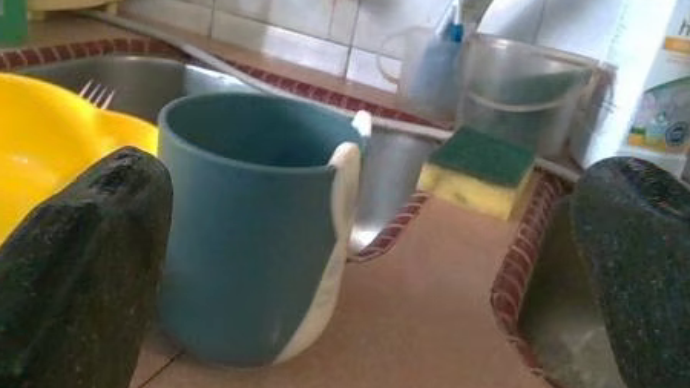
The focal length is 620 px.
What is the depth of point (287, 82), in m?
0.672
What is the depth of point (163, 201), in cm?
9.3
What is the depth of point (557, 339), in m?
0.436
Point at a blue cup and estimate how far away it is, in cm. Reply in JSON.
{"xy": [249, 224], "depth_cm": 20.9}
